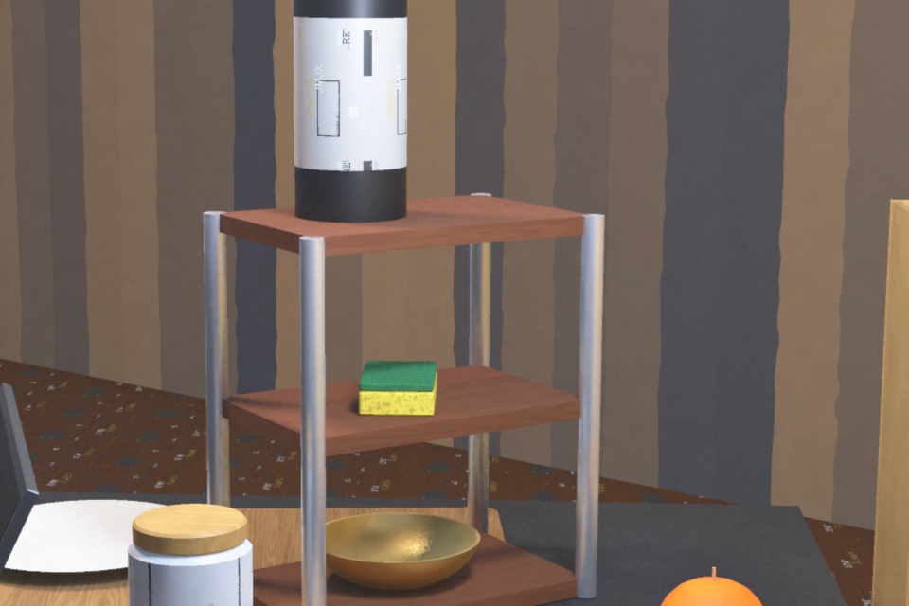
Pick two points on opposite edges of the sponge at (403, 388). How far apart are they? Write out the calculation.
True size ≈ 5.9 cm
Opposite edges: (359, 388), (436, 388)
Size in the image = 436 − 359 = 77 px
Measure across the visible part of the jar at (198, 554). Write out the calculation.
True size ≈ 8.3 cm
Opposite edges: (128, 554), (252, 554)
Size in the image = 252 − 128 = 124 px
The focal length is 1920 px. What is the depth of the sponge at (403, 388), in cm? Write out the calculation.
Depth = focal length × true size / size in the image = 1920 × 5.9 / 77 = 147.1 cm
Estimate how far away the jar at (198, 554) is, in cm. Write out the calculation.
Depth = focal length × true size / size in the image = 1920 × 8.3 / 124 = 128.5 cm
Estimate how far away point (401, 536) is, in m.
1.623
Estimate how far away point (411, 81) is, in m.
4.537
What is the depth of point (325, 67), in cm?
145.2
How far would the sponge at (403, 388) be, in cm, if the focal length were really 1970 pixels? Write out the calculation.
Depth = focal length × true size / size in the image = 1970 × 5.9 / 77 = 150.9 cm
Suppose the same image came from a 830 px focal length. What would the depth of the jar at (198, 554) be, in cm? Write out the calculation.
Depth = focal length × true size / size in the image = 830 × 8.3 / 124 = 55.6 cm
